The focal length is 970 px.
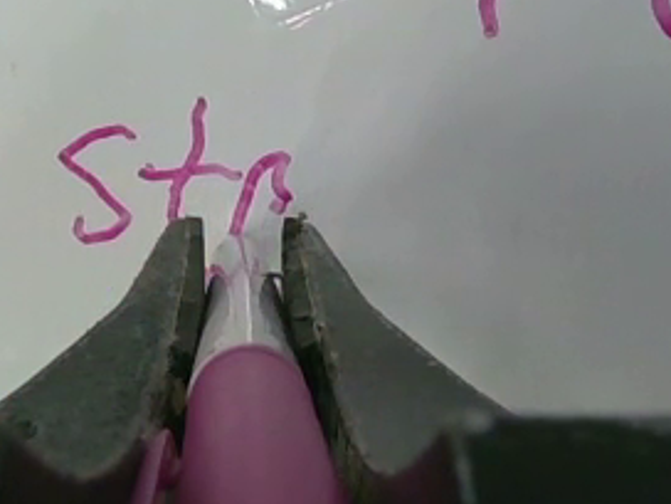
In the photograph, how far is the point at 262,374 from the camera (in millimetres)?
94

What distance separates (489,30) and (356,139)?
0.114 feet

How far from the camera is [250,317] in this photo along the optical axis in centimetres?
11.5

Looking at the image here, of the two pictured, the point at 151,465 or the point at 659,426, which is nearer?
the point at 659,426

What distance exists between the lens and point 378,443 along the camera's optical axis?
0.240ft

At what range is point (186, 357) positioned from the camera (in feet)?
0.323

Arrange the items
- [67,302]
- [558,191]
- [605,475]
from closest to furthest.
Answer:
[605,475] → [558,191] → [67,302]

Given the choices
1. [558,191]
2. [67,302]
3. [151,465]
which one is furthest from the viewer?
[67,302]

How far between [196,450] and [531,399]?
0.430ft

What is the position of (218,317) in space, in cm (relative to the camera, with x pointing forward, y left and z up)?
(11.7, 1.4, -0.8)

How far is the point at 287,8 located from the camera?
18.4cm

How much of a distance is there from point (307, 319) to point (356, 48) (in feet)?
0.294

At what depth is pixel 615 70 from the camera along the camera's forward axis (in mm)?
168

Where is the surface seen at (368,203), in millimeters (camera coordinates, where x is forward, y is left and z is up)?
(197, -6, 10)

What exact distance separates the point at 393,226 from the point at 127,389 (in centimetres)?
11.5

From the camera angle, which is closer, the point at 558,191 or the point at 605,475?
the point at 605,475

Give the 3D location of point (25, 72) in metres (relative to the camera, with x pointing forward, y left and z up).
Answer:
(0.214, 0.071, 0.041)

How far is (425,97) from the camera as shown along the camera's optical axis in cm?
18.3

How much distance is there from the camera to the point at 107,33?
0.202 m

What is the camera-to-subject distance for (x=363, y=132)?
19.0 cm

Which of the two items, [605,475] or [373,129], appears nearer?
[605,475]

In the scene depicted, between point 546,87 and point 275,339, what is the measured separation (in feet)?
0.287

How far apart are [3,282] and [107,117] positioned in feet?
0.203
